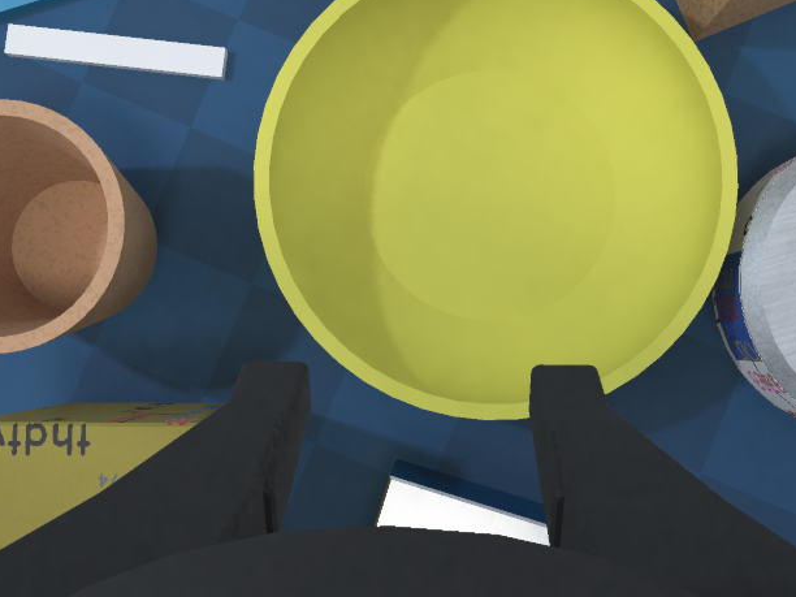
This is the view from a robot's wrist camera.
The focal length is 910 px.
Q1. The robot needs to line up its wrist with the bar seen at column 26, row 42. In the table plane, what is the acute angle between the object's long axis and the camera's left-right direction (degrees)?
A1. around 7°

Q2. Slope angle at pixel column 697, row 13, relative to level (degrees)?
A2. around 90°

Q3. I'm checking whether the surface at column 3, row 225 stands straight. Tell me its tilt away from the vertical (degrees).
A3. around 9°

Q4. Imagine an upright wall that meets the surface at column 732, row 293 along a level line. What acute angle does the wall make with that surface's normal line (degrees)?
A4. around 90°

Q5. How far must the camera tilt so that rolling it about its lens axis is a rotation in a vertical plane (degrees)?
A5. around 86°

